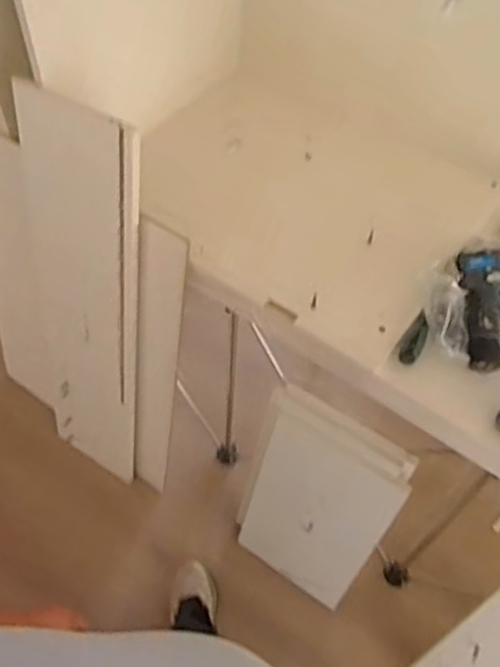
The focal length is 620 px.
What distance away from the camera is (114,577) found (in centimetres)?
166.2

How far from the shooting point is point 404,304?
1.05 meters

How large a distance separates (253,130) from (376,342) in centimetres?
53.6

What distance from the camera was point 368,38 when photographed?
1175mm

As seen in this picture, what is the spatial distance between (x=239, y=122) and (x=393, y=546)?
1.09 meters

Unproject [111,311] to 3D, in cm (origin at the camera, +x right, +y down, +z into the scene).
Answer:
(-28.1, -4.5, 124.7)

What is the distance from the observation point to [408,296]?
1.06m

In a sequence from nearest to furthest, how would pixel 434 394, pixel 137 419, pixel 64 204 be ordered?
pixel 434 394
pixel 64 204
pixel 137 419

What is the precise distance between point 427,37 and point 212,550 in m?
1.33

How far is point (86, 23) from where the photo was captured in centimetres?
105.6

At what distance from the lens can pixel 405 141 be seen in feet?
3.87

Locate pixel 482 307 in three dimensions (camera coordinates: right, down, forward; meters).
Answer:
(0.365, -0.041, 0.979)

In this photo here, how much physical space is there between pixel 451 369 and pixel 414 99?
20.79 inches

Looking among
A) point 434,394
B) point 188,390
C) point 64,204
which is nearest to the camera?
point 434,394

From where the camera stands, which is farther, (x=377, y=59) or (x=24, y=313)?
(x=24, y=313)

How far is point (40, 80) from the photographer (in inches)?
40.22

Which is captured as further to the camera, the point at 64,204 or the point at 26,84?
the point at 64,204

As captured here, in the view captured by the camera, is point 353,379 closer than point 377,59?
Yes

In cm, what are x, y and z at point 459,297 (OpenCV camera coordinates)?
(32.3, -5.6, 96.2)

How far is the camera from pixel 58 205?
1.17 m

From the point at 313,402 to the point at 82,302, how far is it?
0.53 meters

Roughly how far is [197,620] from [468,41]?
134.4 cm

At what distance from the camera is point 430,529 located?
58.74 inches
